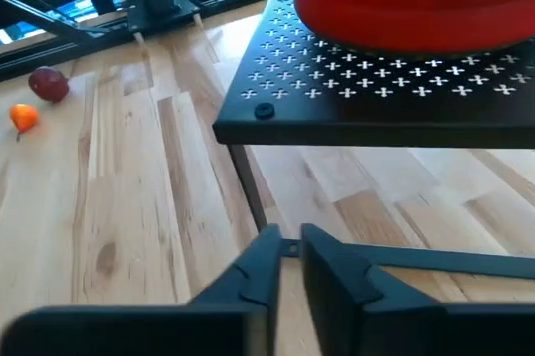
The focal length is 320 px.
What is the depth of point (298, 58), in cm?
17.6
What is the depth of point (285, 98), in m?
0.15
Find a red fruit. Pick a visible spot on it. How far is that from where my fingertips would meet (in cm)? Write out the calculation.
Where the fingertips would meet: at (296, 233), depth ≈ 10.9 cm
Red fruit: at (48, 80), depth ≈ 44.6 cm
Ahead = object depth - fingertip depth = 44.6 - 10.9 = 33.7 cm
Right of the fingertips ≈ -31.2 cm
Down from the fingertips ≈ -15.6 cm
Total distance = √(ahead² + right² + down²) = √(33.7² + (-31.2)² + (-15.6)²) = 48.5 cm
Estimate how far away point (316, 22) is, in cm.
16.1
